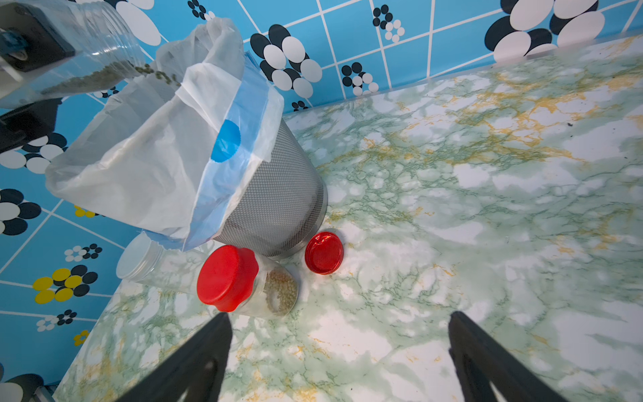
- Okay, and how long is the jar seen at (244,283), in cm?
= 13.7
- Compare the jar seen at (244,283) with the white bag: which one is closer to the camera?
= white bag
- What depth does the camera see the red lid seen at (231,267) at, in cm?
= 26.2
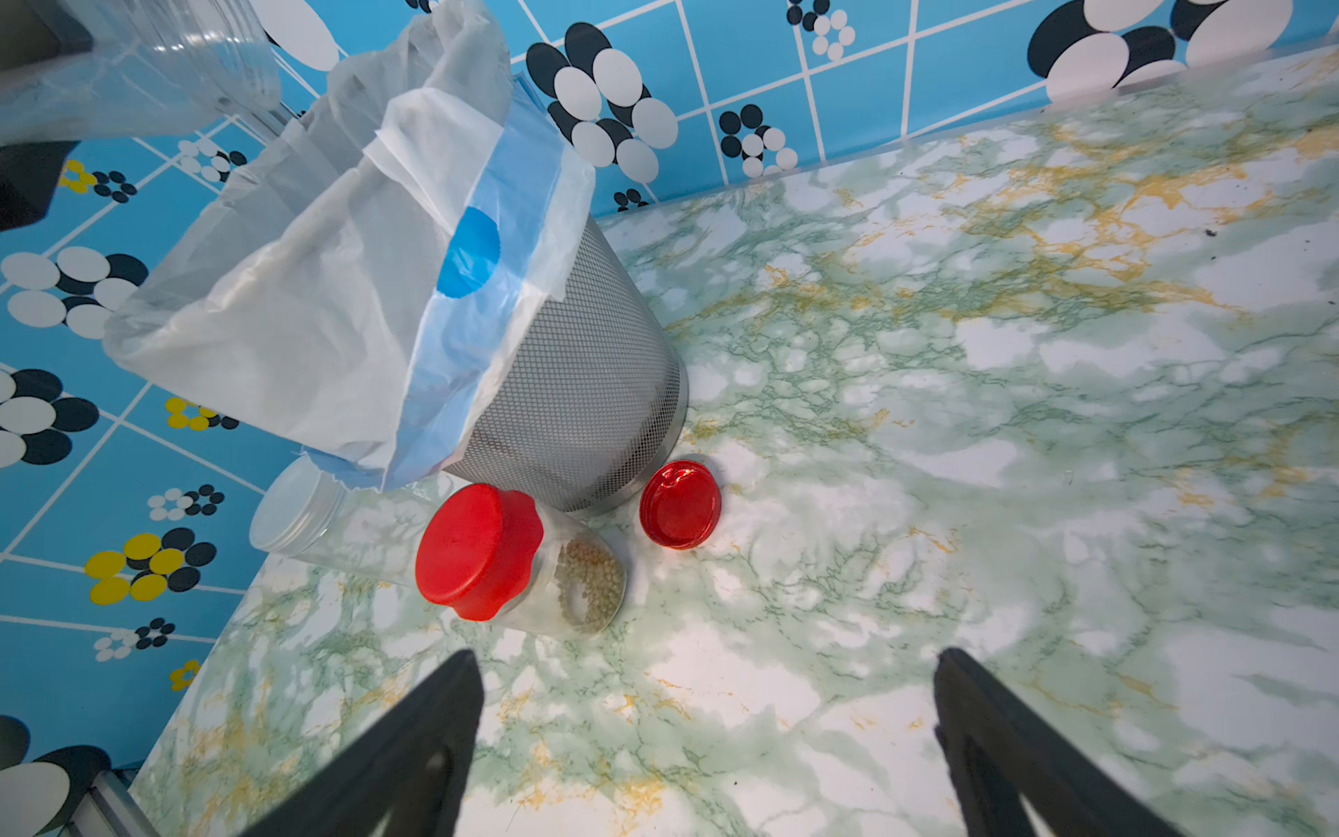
- Okay, and how long is the red-lidded jar, in cm?
= 13.5
- Compare the red-lidded jar with the white bag: which one is closer to the camera?
= white bag
- What depth does the camera see the red lid seen at (485,530) at, in cm?
= 26.1
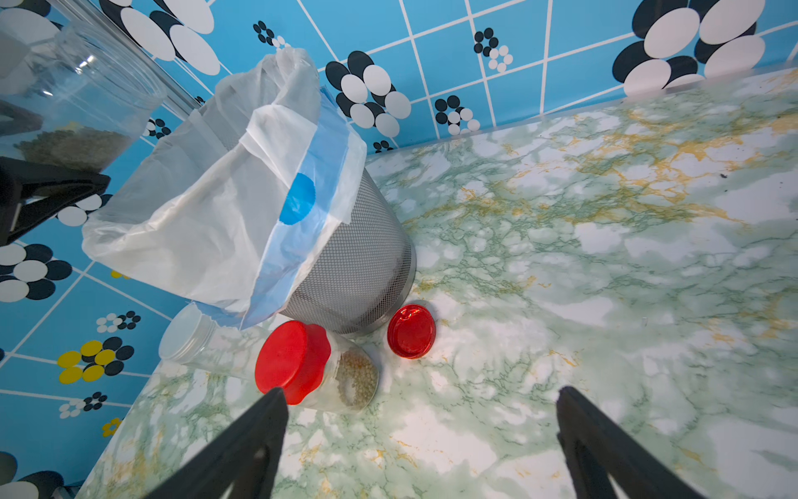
- Compare the white bag with the red-lidded jar: which one is closer to the camera?
= white bag
- What depth does the camera see the red lid seen at (295,352) at, in cm?
= 26.2
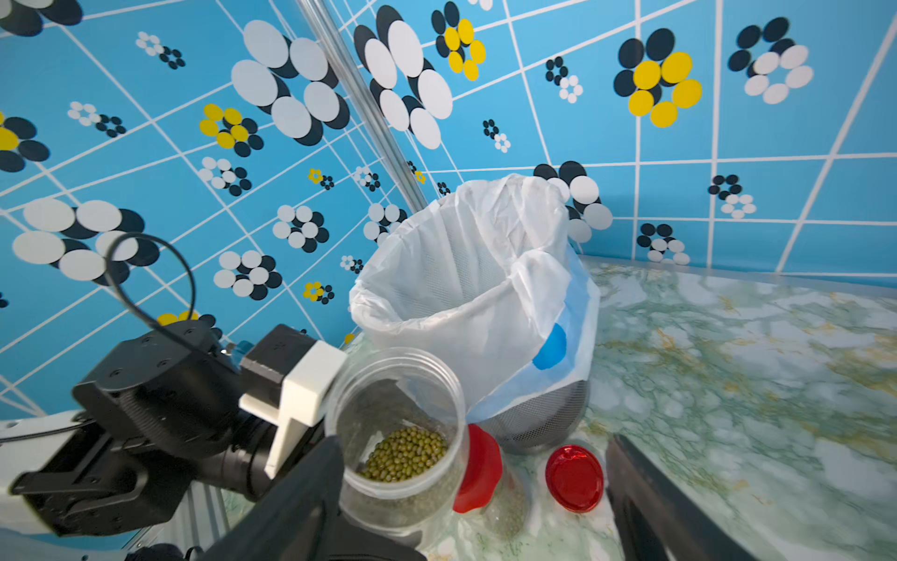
- Compare the jar seen at (493,501) with the white bag: which one is closer to the camera?
= jar
- What depth does the camera see the red lid seen at (574,476) at, in cm?
= 37.0
